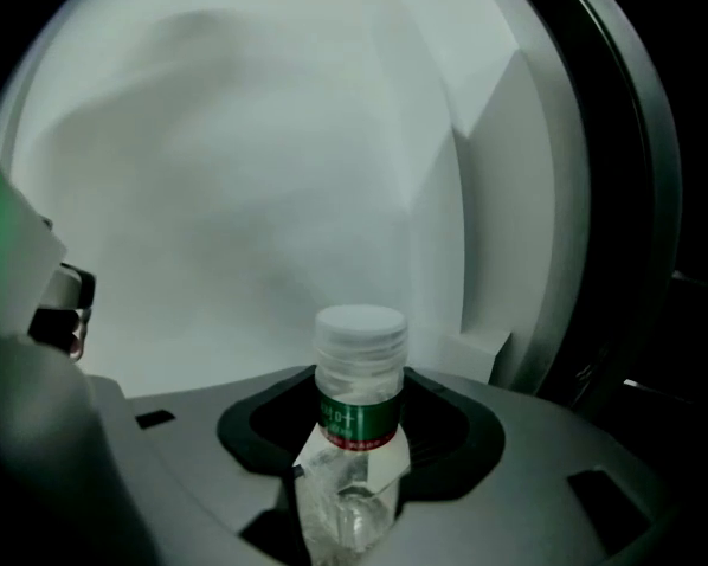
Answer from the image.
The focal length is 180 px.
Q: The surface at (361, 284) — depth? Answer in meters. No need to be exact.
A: Looks like 0.41 meters.
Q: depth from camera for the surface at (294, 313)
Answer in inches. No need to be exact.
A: Estimated at 13 inches.
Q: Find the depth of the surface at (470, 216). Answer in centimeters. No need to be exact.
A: Estimated at 33 centimeters.
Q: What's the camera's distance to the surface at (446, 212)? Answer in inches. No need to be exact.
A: It's roughly 13 inches from the lens.
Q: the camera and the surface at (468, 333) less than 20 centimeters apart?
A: no
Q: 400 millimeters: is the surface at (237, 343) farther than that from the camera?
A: no
